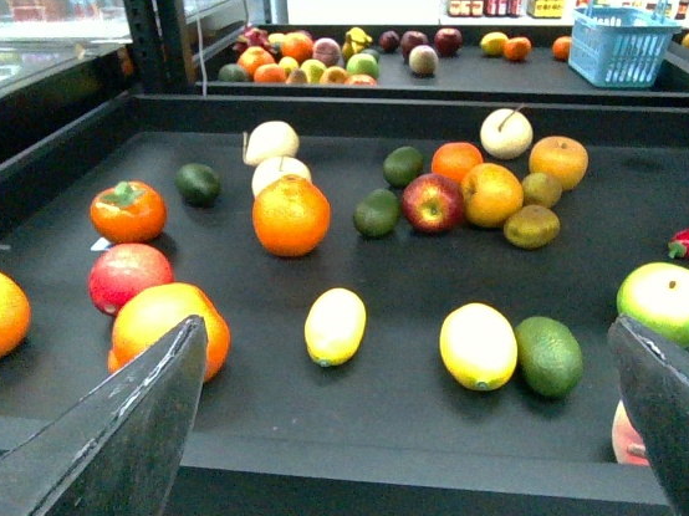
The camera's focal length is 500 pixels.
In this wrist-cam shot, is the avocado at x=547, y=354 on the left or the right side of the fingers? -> Right.
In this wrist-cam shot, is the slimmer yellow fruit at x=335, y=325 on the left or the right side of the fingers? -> Left.
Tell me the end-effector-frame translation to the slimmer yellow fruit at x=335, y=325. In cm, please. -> Left 3.6 cm, down 25.5 cm, forward 28.9 cm.
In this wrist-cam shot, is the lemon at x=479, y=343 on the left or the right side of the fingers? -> Right.
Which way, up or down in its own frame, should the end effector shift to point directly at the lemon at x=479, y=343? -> Down.
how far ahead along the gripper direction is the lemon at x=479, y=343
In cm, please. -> 25.1 cm.
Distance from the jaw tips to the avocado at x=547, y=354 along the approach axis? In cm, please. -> 24.6 cm.
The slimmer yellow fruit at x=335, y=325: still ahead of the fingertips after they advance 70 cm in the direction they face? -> Nope.
